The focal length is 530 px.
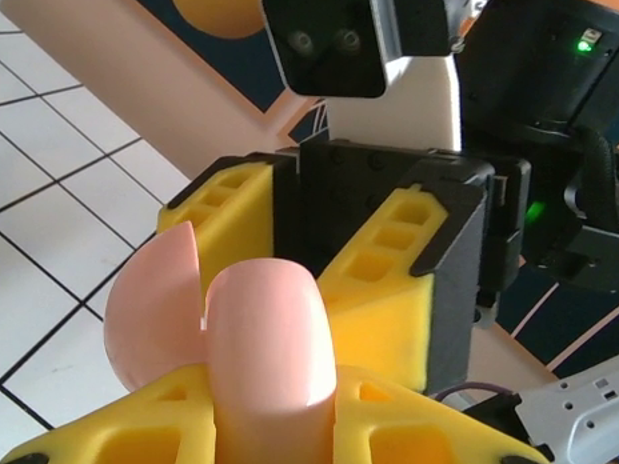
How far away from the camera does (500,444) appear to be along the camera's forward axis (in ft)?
0.227

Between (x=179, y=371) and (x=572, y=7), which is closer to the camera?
(x=179, y=371)

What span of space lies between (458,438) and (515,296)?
2.365ft

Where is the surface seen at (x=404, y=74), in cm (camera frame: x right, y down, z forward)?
(3.2, -5.4, 18.1)

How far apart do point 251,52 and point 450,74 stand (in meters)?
0.541

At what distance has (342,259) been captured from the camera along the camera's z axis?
0.456 ft

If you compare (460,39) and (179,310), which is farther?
(460,39)

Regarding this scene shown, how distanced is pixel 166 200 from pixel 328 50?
454 millimetres

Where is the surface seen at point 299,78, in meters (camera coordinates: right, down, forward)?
(-0.004, -0.054, 0.183)

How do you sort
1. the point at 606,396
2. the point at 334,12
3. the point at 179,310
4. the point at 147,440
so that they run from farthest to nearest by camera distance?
1. the point at 606,396
2. the point at 334,12
3. the point at 179,310
4. the point at 147,440

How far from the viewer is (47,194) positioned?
45.6cm

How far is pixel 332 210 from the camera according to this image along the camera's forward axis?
0.664 ft

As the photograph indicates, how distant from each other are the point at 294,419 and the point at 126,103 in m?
0.716

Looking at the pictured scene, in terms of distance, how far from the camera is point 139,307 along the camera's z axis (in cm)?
10.5

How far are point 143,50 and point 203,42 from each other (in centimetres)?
8.6

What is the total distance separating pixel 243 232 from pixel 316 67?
2.40 inches

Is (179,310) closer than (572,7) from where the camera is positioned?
Yes

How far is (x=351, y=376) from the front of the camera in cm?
8.6

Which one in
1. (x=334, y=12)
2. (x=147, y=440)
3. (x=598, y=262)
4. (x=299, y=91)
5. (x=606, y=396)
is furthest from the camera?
(x=606, y=396)

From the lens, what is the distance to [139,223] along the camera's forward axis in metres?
0.525

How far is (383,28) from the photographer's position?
0.160 metres

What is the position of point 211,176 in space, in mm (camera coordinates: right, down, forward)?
(-36, -20, 188)

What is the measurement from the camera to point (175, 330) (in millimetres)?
104
